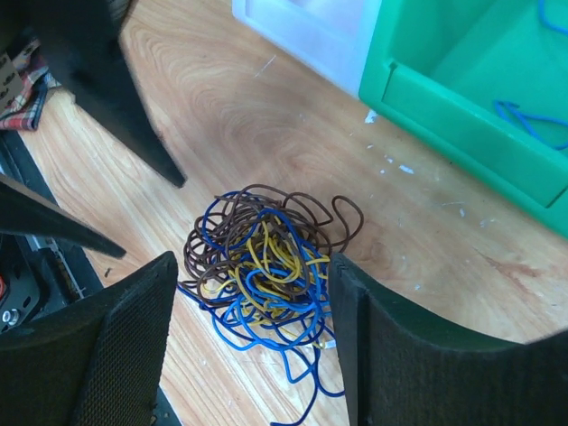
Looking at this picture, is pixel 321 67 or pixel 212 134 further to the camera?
pixel 212 134

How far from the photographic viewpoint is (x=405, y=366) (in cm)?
6.3

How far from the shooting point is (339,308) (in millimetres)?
117

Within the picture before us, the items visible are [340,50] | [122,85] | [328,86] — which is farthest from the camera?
[328,86]

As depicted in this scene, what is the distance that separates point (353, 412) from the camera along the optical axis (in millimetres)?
99

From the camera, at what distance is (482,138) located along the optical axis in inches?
6.70

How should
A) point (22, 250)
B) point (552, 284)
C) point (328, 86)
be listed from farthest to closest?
point (22, 250), point (328, 86), point (552, 284)

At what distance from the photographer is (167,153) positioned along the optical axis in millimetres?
176

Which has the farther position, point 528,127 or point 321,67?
point 321,67

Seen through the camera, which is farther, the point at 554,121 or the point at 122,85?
the point at 554,121

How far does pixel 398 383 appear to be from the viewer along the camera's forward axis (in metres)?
0.07

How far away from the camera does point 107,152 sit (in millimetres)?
339

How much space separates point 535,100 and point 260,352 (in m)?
0.20

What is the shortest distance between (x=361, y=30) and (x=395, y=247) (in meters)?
0.11

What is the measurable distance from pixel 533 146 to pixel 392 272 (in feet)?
0.30

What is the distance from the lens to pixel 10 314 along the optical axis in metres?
0.32

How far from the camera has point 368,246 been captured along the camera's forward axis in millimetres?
222

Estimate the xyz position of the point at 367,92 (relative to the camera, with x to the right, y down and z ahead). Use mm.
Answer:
(43, -63, 205)

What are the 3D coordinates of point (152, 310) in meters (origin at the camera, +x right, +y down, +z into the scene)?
(-0.037, 0.027, 0.107)

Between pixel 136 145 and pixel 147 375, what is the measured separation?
10.0 centimetres

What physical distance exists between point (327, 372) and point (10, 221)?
0.556 ft

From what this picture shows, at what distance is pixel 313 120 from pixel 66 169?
25.0 cm

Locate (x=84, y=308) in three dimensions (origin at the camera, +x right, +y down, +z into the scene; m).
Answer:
(-0.047, 0.022, 0.089)
